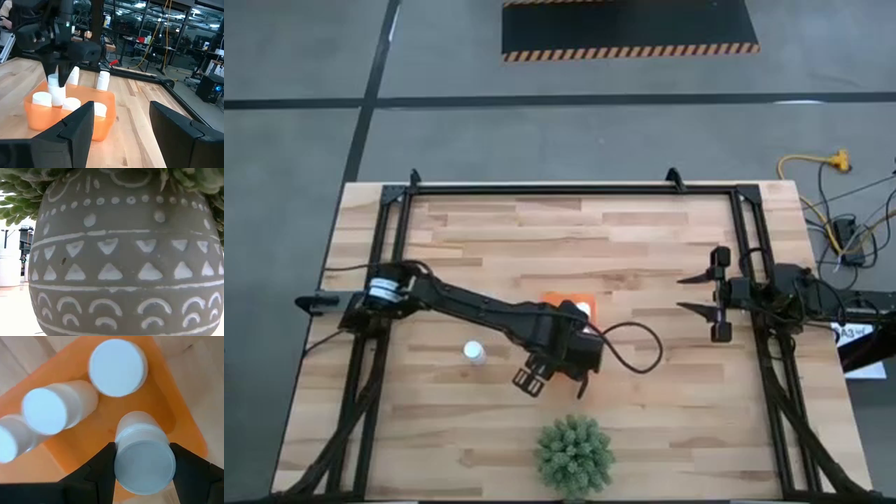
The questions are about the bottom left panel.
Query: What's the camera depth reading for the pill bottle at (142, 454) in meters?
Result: 0.089
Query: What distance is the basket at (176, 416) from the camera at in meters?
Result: 0.174
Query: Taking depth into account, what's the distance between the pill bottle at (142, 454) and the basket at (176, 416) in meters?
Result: 0.105
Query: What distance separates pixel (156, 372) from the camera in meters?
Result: 0.165
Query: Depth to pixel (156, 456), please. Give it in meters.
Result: 0.088
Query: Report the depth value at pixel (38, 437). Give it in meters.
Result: 0.161
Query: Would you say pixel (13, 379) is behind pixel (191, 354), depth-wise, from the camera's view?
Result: yes
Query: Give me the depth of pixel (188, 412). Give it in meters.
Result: 0.170
